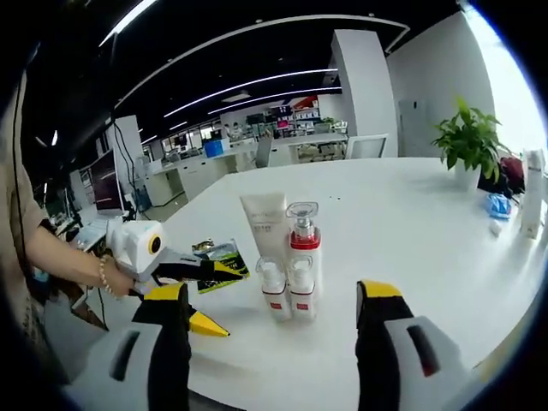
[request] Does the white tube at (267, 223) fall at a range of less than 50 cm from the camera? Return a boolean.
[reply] true
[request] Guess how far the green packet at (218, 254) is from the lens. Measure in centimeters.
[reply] 42.9 cm or so.
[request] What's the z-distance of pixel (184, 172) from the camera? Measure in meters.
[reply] 2.841 m or so.
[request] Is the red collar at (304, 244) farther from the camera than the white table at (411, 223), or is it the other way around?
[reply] The white table is deeper.
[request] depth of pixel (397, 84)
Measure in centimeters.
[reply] Roughly 208.1 cm from the viewpoint.
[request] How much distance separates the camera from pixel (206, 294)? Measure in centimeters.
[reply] It's 31.1 cm away.
